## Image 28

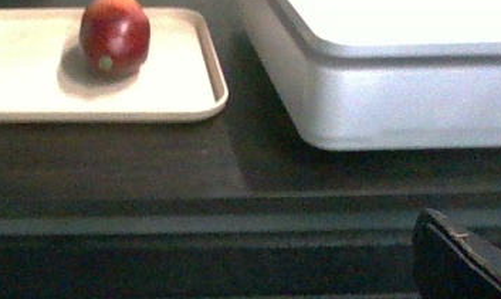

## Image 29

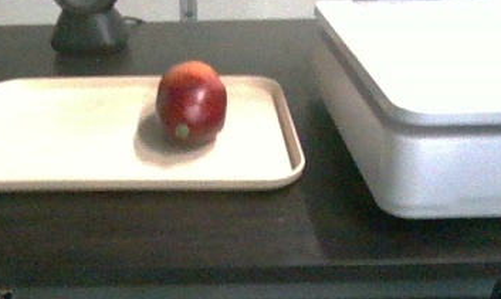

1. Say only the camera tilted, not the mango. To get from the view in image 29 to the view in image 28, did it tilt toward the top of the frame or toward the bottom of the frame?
toward the bottom of the frame
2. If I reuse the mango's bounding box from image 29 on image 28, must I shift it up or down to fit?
up
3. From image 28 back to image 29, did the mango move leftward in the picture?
no
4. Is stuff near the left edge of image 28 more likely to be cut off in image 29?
no
